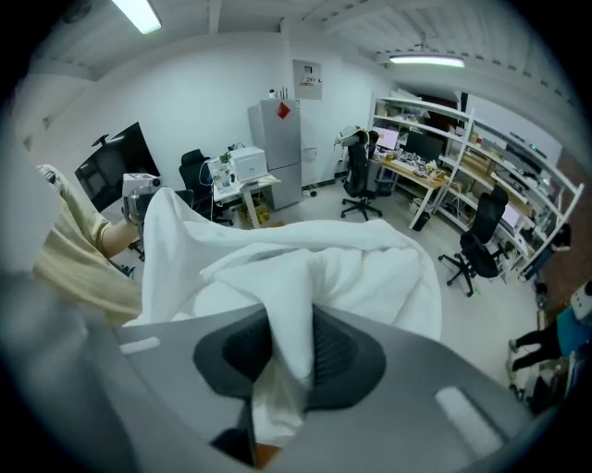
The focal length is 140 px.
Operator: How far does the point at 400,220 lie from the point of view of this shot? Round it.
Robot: 139 centimeters
